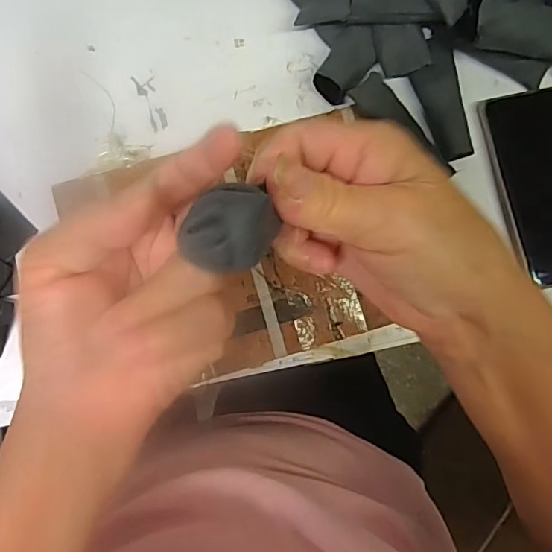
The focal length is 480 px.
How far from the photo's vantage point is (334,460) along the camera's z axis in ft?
1.262

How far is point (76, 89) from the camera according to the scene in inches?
14.25

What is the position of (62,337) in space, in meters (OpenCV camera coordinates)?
(-0.075, 0.021, 0.163)

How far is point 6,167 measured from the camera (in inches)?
13.88

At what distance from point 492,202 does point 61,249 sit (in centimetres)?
37.8

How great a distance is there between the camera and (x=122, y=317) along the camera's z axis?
0.164 meters

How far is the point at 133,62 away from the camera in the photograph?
0.373 metres

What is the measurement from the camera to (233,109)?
0.388 m

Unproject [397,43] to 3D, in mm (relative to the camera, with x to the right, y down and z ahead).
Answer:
(98, -191, 387)

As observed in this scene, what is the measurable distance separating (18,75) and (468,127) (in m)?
0.383

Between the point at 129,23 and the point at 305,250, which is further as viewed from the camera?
the point at 129,23

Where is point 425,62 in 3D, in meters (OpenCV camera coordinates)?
(0.121, -0.176, 0.394)

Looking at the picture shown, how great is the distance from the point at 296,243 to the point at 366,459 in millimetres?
258

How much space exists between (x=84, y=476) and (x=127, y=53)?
12.85 inches

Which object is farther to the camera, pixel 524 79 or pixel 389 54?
pixel 524 79

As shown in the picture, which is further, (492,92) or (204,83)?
(492,92)

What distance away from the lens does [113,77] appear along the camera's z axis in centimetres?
36.9

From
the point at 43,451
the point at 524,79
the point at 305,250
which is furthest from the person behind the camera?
the point at 524,79

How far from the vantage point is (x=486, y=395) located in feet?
0.755

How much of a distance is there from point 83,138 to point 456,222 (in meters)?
0.299

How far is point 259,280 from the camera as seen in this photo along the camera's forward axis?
0.381m

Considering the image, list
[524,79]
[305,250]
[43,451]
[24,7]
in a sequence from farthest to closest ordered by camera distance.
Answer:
[524,79] > [24,7] > [305,250] > [43,451]

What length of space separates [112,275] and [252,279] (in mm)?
211
